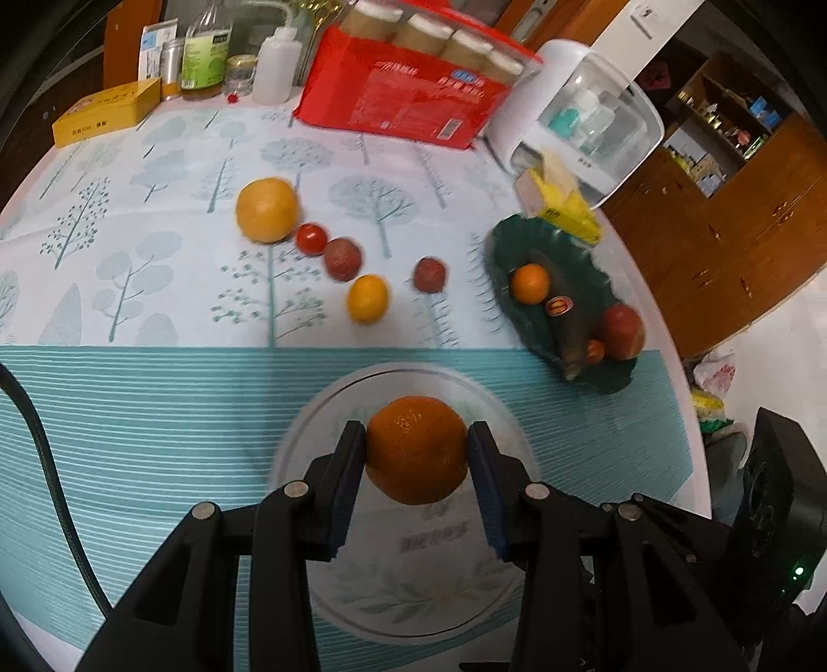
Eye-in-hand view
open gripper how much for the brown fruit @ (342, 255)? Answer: Roughly 2.9 centimeters.
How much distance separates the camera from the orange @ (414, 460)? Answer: About 10.8 centimeters.
